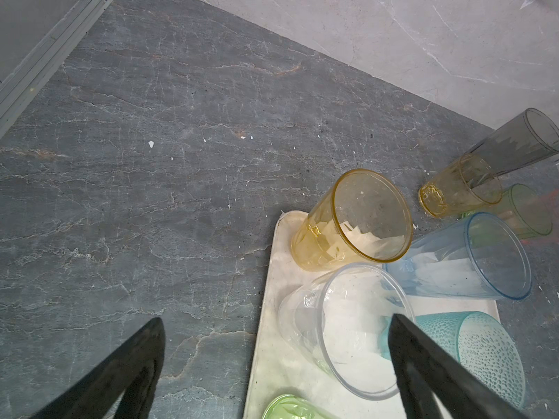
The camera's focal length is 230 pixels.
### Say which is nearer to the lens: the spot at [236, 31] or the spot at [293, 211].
the spot at [293, 211]

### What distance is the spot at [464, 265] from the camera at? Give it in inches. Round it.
9 inches

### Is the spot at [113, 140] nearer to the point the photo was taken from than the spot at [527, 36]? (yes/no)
yes

